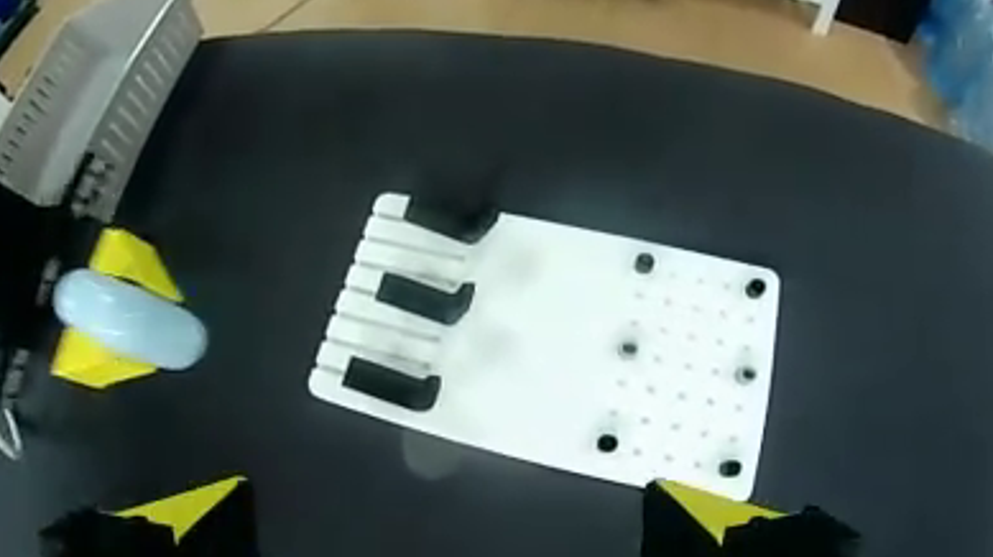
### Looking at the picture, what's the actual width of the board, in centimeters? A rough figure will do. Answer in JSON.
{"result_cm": 16}

